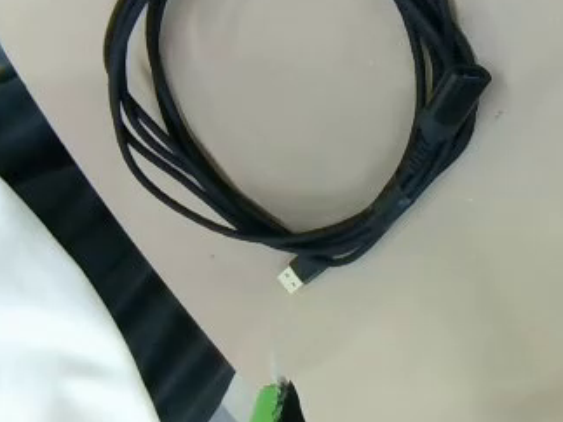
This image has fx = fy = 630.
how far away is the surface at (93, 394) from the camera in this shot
Estimated at 37.6 centimetres.
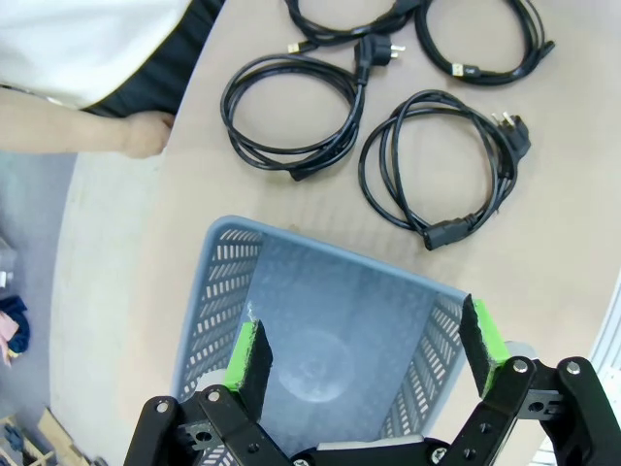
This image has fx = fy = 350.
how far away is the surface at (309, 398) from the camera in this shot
Estimated at 39.5 centimetres.
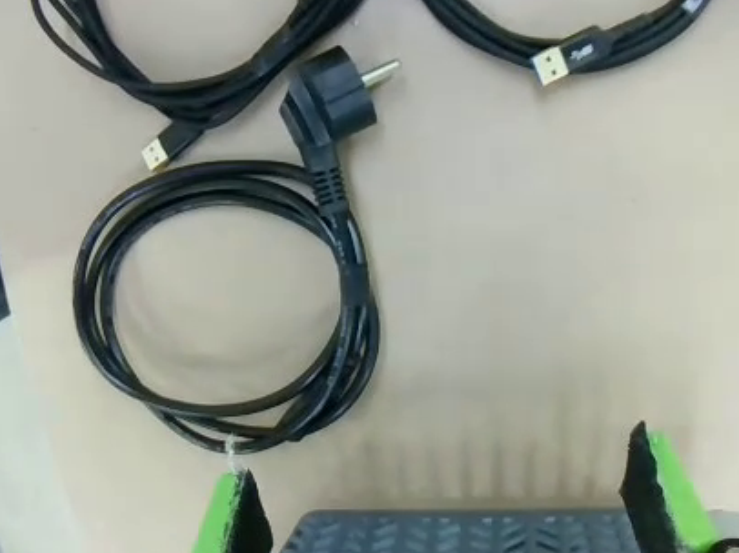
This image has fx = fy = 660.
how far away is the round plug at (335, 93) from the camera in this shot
Estimated at 26.1 centimetres.
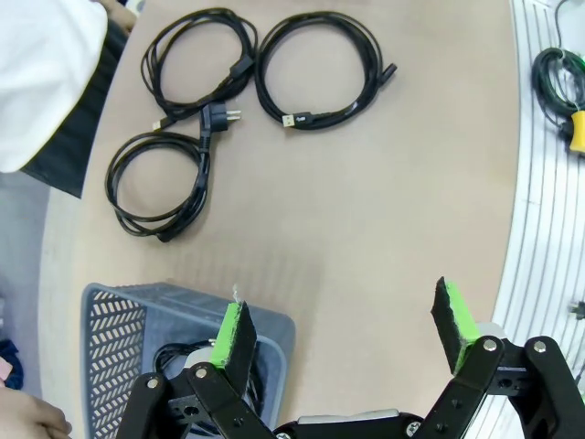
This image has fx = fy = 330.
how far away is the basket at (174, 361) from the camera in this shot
Estimated at 40.3 centimetres.
